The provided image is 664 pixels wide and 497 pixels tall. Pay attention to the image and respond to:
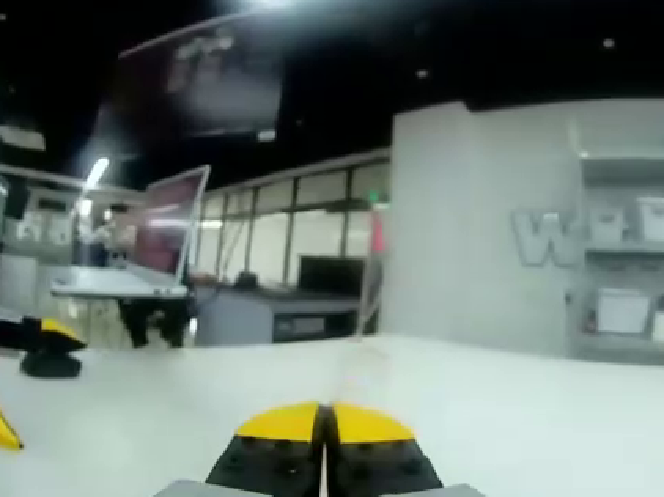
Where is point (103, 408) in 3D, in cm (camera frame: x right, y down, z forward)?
(-27.4, 19.4, 29.9)

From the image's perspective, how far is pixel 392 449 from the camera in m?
0.079

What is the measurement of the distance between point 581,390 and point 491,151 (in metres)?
2.603

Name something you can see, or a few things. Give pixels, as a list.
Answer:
- film (361, 367)

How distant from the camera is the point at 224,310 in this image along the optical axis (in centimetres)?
253.6

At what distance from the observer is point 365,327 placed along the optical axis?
9.833 feet

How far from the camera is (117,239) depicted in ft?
13.018

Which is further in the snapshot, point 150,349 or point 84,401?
point 150,349

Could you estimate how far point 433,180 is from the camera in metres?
2.938

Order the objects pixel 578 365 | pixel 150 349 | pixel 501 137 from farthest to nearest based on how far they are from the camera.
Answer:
pixel 501 137, pixel 578 365, pixel 150 349

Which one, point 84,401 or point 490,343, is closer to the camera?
point 84,401

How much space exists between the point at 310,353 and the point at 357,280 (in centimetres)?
231.9

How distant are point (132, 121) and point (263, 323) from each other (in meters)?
1.807

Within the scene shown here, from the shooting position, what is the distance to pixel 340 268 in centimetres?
325.9

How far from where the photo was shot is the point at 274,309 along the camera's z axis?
2.299 meters

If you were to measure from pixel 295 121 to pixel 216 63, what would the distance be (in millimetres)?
3383

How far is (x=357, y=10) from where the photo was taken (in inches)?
80.45

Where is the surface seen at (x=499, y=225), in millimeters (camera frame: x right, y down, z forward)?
(1417, -192, 2569)
